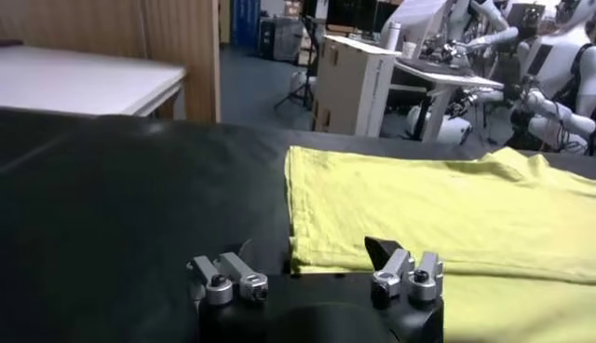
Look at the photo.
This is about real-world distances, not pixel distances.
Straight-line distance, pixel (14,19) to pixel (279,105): 2.50 m.
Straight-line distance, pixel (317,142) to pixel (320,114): 1.21 m.
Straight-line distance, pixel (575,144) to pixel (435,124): 1.03 m.
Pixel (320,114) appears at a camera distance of 1.72 m.
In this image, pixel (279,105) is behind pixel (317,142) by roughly 2.92 m.
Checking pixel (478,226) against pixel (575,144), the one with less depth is pixel (478,226).
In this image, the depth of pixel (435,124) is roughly 1.54 m.
